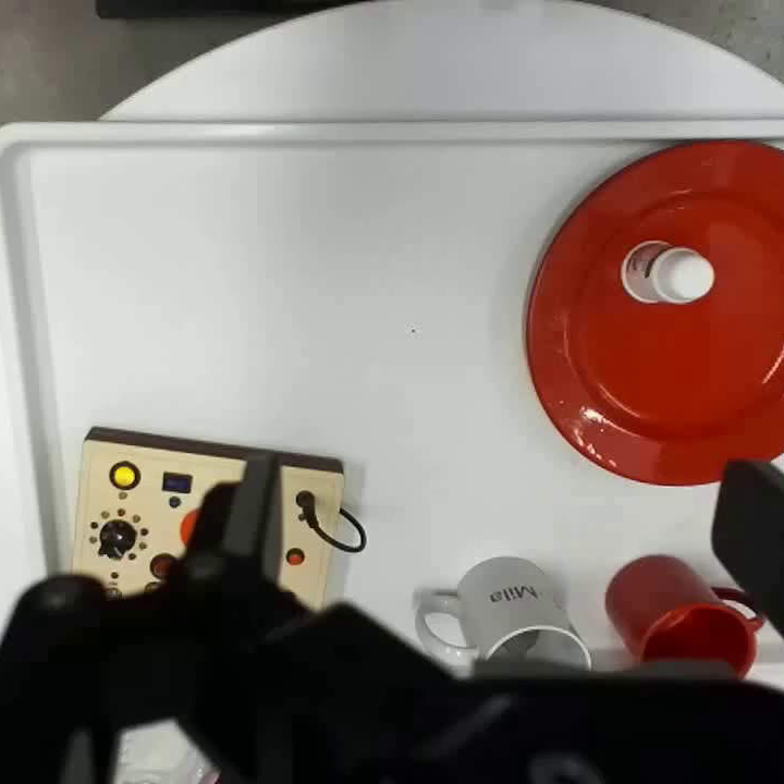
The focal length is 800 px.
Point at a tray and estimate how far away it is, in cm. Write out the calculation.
Pixel: (264, 276)
Endpoints: (451, 123), (453, 583)
Span in pixels = sqrt((453 - 451)^2 + (583 - 123)^2) = 460 px
Actual span: about 36.3 cm
Depth = focal length * actual span / span in pixels = 800 * 36.3 / 460 = 63.1 cm
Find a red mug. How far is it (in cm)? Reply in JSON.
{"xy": [675, 619], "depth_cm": 65.0}
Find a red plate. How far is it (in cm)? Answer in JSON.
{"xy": [685, 388], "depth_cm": 62.0}
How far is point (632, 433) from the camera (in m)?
0.620
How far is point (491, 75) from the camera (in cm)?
55.4
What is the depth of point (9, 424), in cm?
61.2
